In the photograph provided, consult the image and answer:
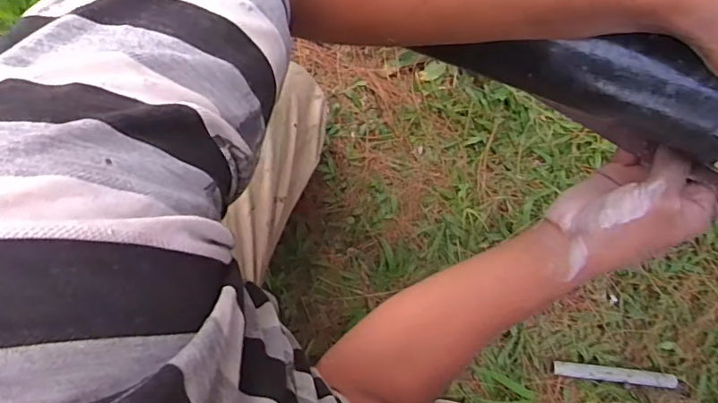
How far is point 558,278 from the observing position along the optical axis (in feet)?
1.26

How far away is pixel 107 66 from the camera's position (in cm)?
15.7

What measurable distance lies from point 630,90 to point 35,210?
0.32 meters

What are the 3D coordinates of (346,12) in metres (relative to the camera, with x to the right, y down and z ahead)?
(-0.007, -0.100, 0.270)

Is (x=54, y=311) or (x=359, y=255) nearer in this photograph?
(x=54, y=311)

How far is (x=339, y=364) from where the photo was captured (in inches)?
18.81

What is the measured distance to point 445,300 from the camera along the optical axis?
1.466 feet

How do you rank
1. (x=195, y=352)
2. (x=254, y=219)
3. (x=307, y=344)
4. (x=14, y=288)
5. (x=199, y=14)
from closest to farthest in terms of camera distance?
(x=14, y=288)
(x=195, y=352)
(x=199, y=14)
(x=254, y=219)
(x=307, y=344)

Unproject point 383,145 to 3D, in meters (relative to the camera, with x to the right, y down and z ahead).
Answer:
(0.038, -0.088, 0.805)

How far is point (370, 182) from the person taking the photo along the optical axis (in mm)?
802

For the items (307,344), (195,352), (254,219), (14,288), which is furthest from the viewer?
(307,344)

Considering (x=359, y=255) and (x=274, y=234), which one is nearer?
(x=274, y=234)

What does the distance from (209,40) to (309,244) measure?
0.62 m

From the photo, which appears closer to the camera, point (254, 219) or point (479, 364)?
point (254, 219)

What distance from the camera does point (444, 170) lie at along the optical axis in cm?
79.8

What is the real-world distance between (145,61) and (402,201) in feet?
2.14

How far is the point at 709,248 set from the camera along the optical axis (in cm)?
79.2

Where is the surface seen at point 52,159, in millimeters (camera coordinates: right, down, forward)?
(-74, -10, 122)

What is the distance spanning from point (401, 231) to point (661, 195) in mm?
469

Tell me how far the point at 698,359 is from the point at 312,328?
0.59 metres

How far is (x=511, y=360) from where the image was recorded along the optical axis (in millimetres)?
782

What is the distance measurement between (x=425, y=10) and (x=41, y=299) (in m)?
0.23

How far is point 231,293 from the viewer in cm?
15.3
